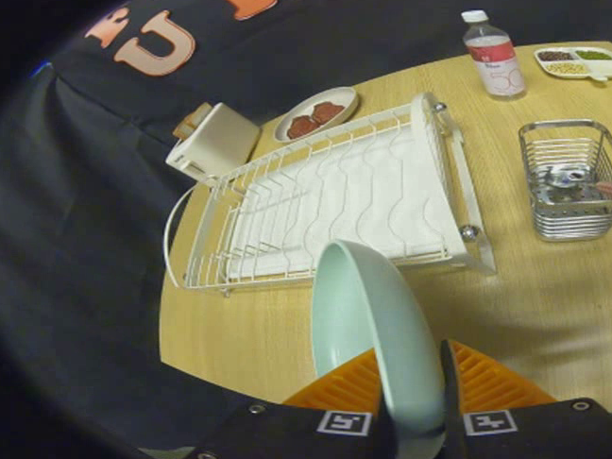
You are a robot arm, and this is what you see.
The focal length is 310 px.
**i need the depth for the white dish rack located at (x=337, y=199)
Roughly is fine. Spell it out.**
Forty-three centimetres

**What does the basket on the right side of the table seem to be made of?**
Shiny metal wire

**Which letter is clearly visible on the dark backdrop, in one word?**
U

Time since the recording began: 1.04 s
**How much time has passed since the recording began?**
1.04 seconds have passed since the recording began.

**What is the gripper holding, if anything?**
A pale green dish

